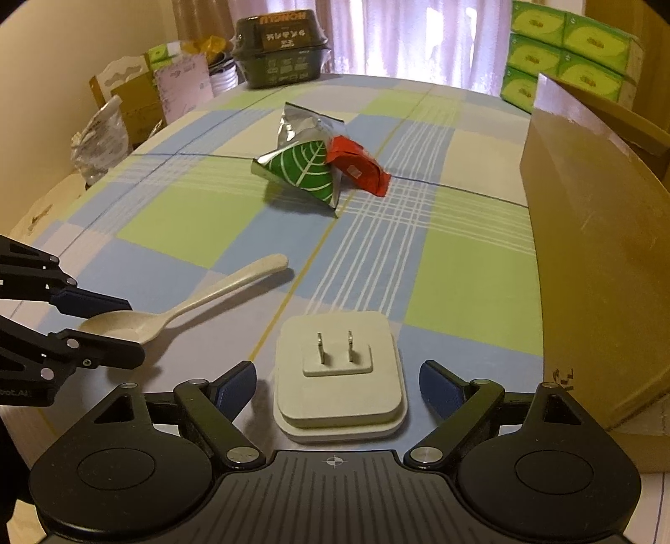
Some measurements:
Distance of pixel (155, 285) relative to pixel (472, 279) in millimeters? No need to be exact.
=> 240
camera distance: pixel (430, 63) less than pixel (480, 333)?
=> nope
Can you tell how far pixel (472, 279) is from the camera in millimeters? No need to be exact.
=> 209
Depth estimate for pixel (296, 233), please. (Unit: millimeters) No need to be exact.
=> 249
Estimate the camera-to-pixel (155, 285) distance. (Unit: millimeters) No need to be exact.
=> 221
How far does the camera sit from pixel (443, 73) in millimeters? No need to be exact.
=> 1159
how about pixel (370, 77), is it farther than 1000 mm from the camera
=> nope
